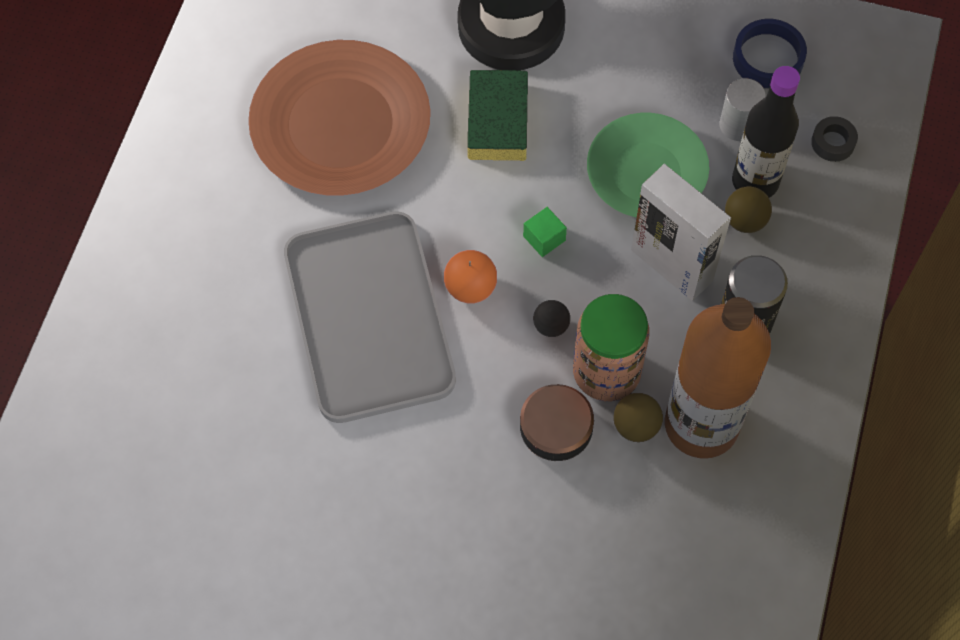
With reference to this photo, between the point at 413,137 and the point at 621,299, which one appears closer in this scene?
the point at 621,299

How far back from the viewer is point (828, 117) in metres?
1.995

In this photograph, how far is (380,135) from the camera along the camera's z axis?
6.591 feet

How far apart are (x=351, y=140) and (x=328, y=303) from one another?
8.99 inches

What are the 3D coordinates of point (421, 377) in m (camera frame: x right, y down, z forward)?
(-0.069, 0.068, 1.872)

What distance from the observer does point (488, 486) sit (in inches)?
71.57

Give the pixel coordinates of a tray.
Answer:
[369, 317]

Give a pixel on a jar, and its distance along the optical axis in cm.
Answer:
[610,347], 173.8 cm

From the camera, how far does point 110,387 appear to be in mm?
1874

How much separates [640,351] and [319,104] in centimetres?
56.4

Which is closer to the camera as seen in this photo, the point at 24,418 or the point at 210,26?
the point at 24,418

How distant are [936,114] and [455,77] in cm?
138.1

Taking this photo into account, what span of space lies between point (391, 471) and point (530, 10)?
594 mm

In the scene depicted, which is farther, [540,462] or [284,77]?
[284,77]

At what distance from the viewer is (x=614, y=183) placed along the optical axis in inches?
77.76

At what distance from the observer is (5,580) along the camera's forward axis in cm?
177.8

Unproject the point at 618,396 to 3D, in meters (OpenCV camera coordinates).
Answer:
(0.161, 0.089, 1.843)

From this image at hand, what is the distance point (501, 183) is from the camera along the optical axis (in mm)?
1983

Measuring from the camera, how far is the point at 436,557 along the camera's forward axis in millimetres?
1784
